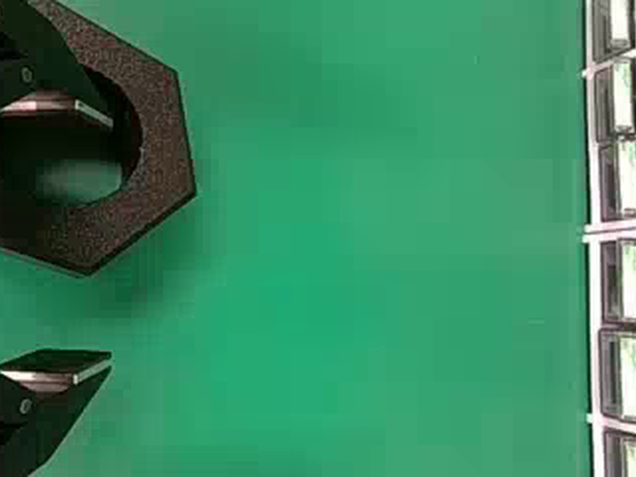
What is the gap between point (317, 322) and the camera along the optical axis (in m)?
0.303

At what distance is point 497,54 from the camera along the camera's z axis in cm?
40.0

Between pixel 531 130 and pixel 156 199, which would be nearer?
pixel 156 199

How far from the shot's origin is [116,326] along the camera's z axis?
0.256 m

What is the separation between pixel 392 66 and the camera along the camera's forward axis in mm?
354

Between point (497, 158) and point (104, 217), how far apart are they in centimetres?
32.4

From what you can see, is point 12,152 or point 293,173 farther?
point 293,173

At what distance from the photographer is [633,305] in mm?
366

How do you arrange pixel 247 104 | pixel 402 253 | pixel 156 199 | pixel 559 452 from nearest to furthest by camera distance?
pixel 156 199 < pixel 247 104 < pixel 402 253 < pixel 559 452

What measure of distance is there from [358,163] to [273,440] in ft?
0.678

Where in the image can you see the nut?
(163, 158)

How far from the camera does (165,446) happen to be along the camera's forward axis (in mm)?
258

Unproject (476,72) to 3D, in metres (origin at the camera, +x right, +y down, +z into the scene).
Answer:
(0.140, -0.148, 0.387)

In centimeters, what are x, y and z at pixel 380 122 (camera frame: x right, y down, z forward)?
(4.9, -9.2, 34.3)

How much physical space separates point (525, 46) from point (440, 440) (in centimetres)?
36.2

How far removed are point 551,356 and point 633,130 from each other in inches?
8.40

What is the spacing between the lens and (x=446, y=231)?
353 mm

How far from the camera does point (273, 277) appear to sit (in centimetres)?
29.6
